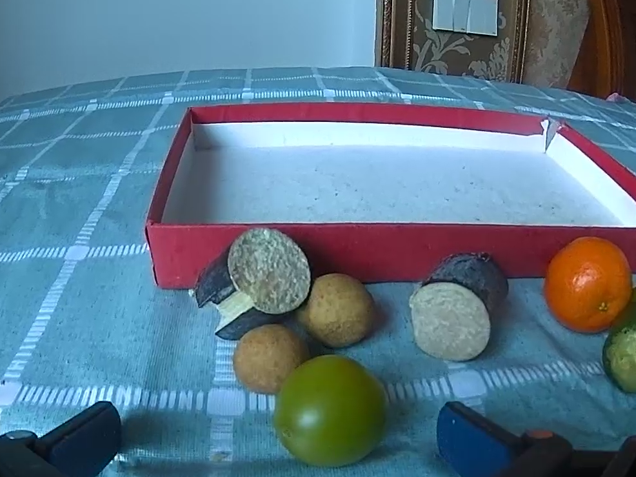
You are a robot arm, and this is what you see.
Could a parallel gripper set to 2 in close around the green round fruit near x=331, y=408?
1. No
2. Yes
2. Yes
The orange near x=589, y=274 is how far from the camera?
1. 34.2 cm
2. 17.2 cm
2. 17.2 cm
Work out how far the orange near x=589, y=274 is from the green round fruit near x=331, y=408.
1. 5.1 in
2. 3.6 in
1. 5.1 in
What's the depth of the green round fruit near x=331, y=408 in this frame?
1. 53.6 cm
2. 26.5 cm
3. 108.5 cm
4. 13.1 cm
4. 13.1 cm
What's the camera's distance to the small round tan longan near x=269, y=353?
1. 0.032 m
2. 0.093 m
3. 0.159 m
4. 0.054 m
3. 0.159 m
